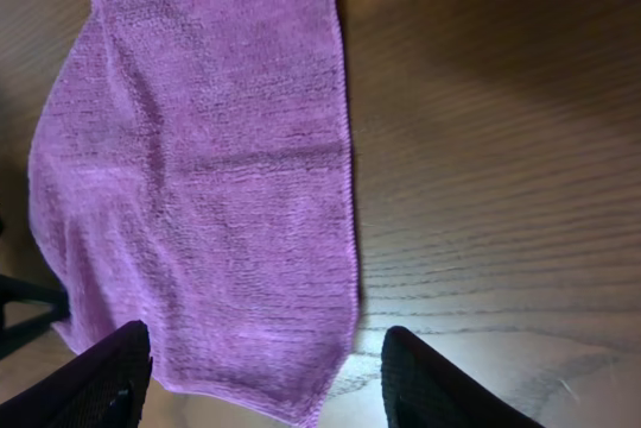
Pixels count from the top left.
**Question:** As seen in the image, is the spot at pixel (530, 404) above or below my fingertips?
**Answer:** below

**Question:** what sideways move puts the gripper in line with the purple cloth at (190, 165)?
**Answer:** left: 5.0 centimeters

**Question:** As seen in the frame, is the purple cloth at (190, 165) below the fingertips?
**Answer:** no

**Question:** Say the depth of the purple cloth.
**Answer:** 25.6 centimeters

